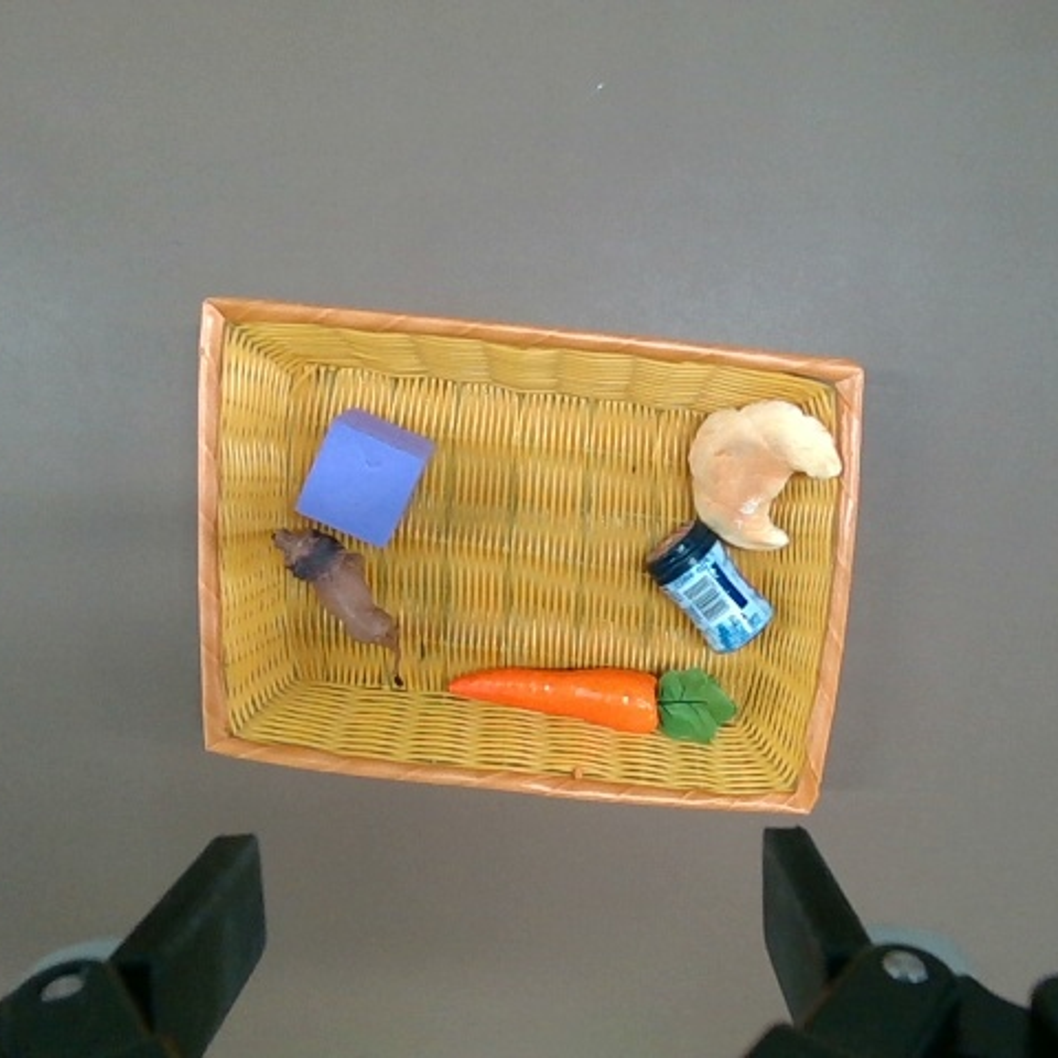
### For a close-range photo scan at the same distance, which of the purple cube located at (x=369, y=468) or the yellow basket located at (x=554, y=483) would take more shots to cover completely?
The yellow basket

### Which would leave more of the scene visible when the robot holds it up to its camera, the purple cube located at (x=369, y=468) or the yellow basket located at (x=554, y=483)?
The purple cube

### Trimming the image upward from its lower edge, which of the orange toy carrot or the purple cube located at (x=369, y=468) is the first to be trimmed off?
The orange toy carrot

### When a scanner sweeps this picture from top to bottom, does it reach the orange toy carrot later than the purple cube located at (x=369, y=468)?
Yes

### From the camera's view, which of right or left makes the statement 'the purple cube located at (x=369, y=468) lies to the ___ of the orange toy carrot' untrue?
Right

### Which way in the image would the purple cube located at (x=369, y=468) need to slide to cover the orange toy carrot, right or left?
Right

